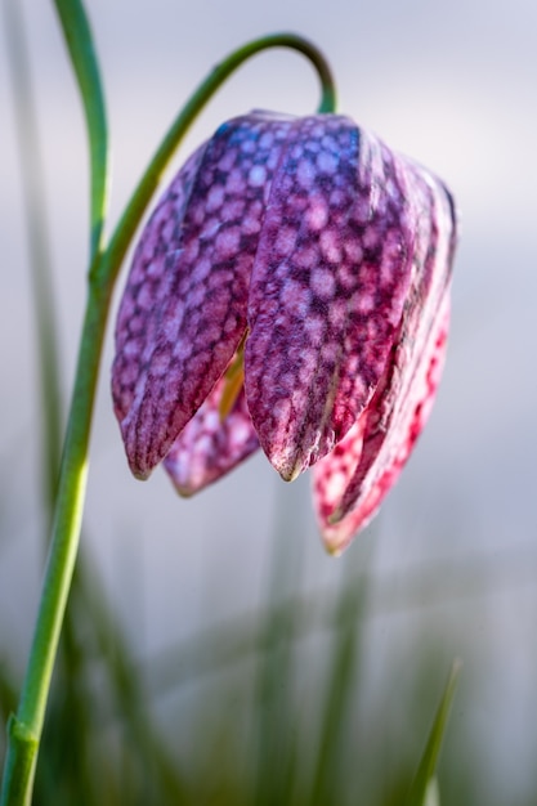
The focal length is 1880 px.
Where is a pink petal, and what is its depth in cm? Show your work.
Pixel: (192, 286)
Opposite edges: (133, 471), (254, 113)
Apparent size = √((254 - 133)² + (471 - 113)²) = 378 px
Actual size ≈ 3.5 cm
Distance = focal length × actual size / apparent size = 1880 × 3.5 / 378 = 17.4 cm
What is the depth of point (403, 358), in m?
0.172
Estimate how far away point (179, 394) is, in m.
0.168
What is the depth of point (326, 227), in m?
0.170
